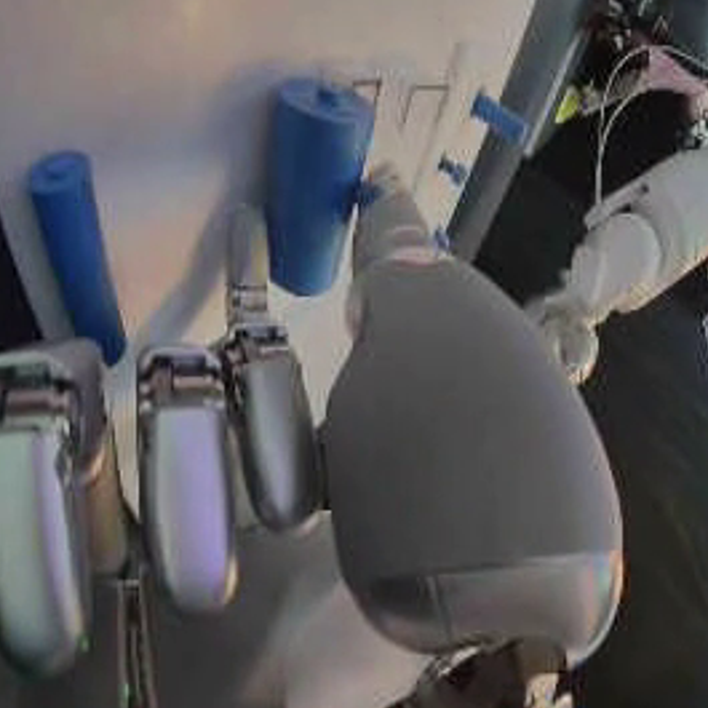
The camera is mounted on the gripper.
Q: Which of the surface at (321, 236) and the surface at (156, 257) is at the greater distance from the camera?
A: The surface at (321, 236)
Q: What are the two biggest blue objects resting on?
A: They are resting on a pale, whitish surface.
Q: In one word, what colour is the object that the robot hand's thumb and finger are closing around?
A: Blue
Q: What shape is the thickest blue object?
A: A cylinder
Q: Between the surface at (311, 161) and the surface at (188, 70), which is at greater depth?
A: The surface at (311, 161)
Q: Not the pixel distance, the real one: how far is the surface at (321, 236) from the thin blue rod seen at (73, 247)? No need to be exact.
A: 8 cm
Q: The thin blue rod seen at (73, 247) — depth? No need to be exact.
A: 6 cm
